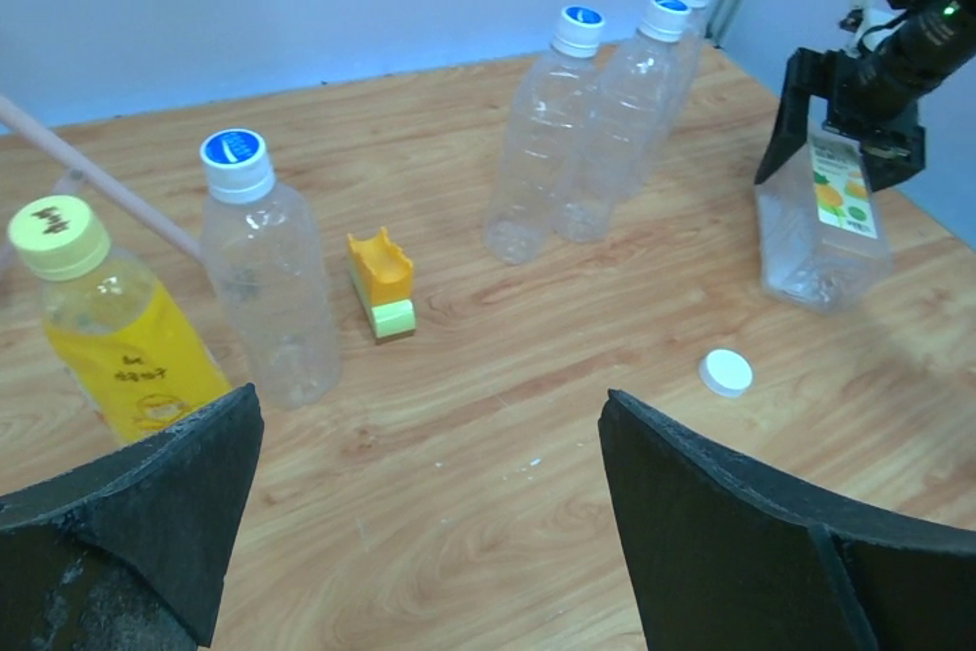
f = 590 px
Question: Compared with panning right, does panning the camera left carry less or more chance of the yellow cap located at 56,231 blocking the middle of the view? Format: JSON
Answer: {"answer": "more"}

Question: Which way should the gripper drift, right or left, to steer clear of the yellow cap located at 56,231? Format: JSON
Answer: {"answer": "right"}

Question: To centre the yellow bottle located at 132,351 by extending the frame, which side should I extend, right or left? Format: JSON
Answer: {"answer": "left"}

